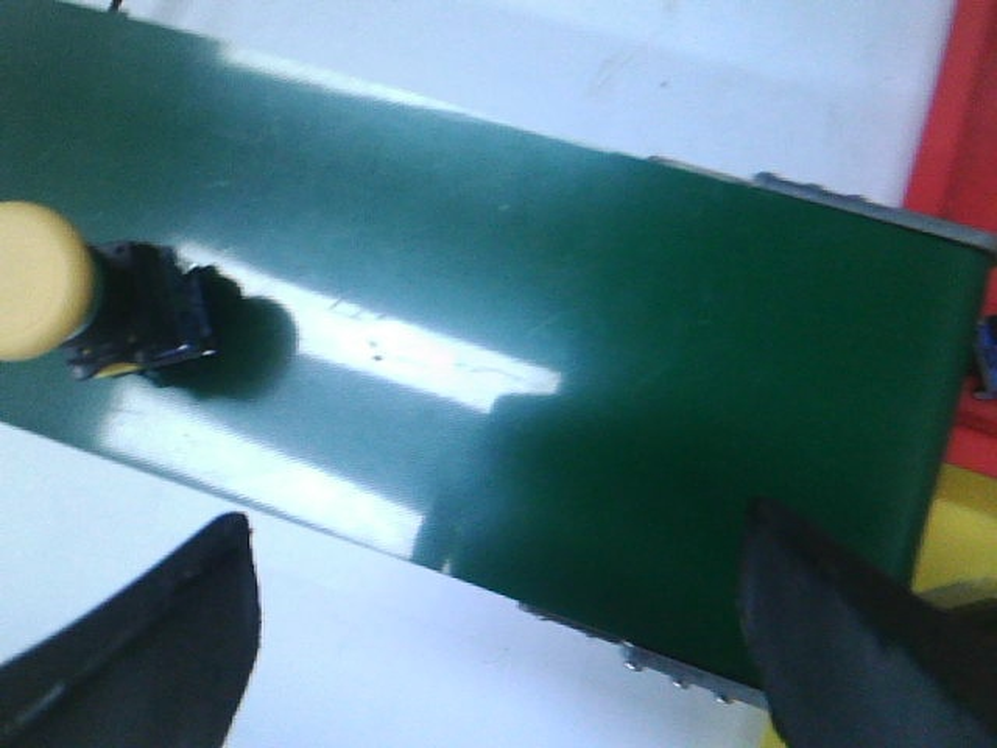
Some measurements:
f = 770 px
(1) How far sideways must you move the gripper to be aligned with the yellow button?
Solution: Left: 9.6 cm.
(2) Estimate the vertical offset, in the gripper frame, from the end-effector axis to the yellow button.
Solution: Up: 3.2 cm.
